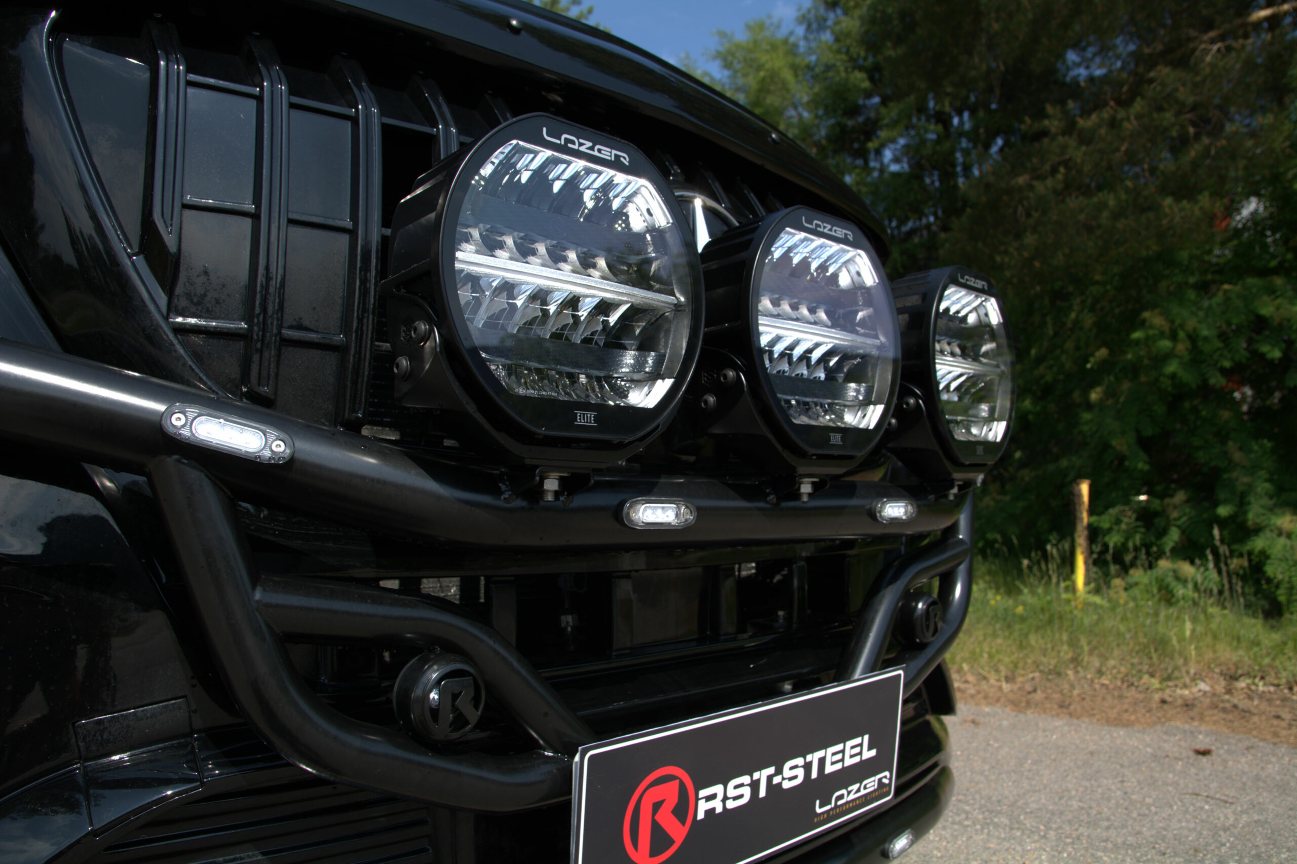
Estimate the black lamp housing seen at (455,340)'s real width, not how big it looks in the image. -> 22.2 centimeters
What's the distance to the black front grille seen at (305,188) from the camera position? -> 74.7 centimeters
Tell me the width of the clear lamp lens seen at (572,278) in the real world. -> 20.1 centimeters
